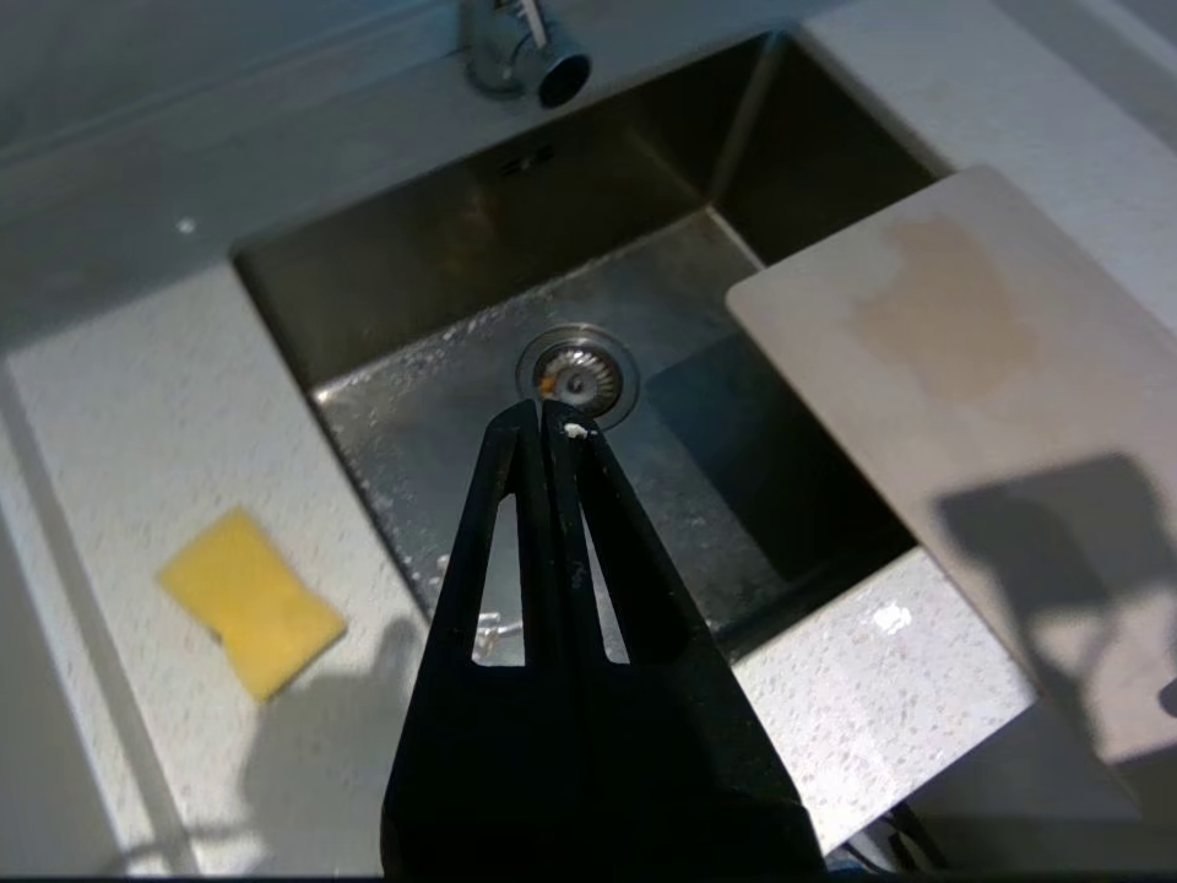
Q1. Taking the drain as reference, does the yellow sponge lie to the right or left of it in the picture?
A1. left

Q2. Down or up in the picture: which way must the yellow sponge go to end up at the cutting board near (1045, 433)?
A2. up

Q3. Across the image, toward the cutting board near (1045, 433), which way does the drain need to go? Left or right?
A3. right

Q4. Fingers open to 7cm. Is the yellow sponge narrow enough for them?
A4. yes

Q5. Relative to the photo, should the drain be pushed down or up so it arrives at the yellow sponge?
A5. down

